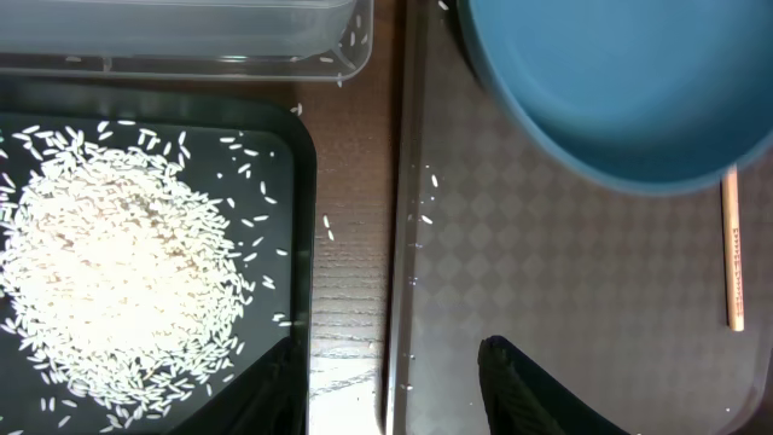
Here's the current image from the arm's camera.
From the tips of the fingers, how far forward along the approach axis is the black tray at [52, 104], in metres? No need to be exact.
around 0.11 metres

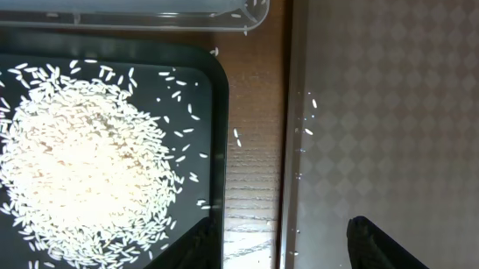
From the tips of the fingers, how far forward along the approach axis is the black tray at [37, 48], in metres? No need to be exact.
around 0.11 metres

